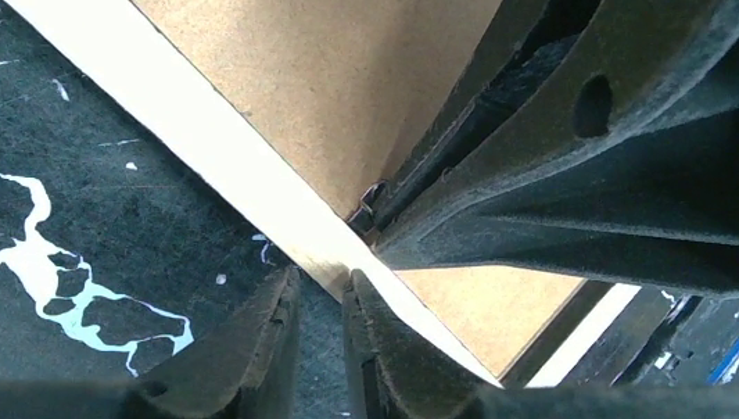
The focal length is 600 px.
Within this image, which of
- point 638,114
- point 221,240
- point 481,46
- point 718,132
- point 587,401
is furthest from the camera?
point 221,240

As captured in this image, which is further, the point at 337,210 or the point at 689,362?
the point at 689,362

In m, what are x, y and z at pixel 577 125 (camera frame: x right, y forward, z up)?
(0.029, 0.086, 0.012)

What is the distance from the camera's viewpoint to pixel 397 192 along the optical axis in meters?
0.144

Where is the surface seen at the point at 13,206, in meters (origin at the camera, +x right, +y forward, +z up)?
(-0.075, 0.120, 0.001)

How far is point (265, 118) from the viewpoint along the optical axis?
132 millimetres

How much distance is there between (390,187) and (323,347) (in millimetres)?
60

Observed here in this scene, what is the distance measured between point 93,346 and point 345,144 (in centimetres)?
7.9

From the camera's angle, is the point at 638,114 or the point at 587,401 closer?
the point at 587,401

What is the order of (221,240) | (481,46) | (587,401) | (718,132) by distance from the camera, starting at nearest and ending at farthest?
(587,401) → (718,132) → (481,46) → (221,240)

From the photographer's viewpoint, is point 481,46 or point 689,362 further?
point 689,362

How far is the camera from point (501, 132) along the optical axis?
0.105 m

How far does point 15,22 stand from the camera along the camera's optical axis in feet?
0.354

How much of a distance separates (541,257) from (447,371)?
2.28 inches

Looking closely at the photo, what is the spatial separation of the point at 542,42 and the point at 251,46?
5.8 centimetres

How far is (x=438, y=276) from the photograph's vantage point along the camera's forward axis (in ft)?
0.599

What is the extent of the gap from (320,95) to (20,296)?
0.081m

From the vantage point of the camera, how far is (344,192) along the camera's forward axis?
15.1 cm

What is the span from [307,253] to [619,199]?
6.8 cm

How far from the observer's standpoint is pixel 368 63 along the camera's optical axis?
14.0 centimetres

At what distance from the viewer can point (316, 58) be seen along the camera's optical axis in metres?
0.133

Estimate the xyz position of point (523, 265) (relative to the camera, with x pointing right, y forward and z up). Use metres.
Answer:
(0.034, 0.135, -0.012)

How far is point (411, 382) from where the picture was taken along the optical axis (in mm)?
78
